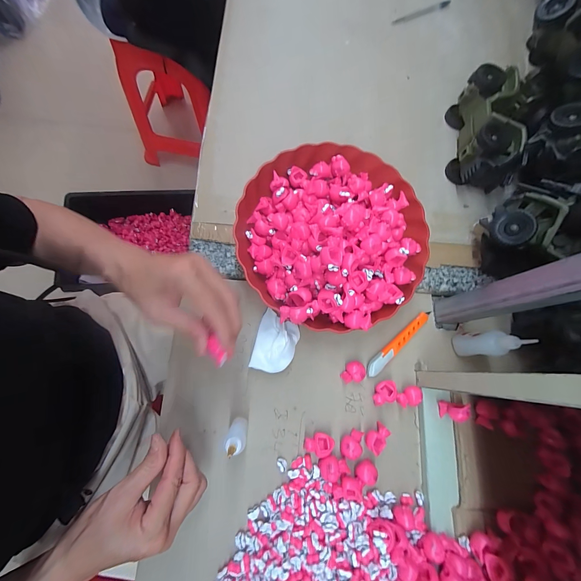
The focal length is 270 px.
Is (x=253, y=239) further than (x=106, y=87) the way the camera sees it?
No

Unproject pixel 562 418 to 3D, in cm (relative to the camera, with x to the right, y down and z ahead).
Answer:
(33.6, 15.8, 34.0)

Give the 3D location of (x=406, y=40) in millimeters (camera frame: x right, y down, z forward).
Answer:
(225, -486, 532)

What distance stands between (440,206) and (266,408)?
15.50 inches

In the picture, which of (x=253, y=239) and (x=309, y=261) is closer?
(x=309, y=261)

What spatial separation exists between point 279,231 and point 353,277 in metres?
0.113

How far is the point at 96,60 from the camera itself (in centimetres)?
134.8

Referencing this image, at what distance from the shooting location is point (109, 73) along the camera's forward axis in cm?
132.0

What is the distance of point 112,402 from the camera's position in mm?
438

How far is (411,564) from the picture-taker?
0.287m

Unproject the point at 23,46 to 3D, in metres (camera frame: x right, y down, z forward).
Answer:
(-1.270, -1.160, 1.304)

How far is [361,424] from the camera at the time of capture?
13.60 inches

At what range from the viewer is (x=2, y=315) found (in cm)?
39.4

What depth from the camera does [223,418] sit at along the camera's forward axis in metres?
0.334

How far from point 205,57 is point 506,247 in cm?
88.5

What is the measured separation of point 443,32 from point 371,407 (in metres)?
0.712

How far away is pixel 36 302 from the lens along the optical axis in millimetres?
414

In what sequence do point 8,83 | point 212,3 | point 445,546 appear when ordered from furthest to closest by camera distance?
point 8,83 > point 212,3 > point 445,546

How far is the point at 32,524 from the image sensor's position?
32.5 centimetres

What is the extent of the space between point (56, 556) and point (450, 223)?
0.574 m

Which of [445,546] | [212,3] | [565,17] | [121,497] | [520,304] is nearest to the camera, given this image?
[121,497]

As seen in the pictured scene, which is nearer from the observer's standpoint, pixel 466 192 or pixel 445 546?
pixel 445 546

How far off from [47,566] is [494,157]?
0.650 m
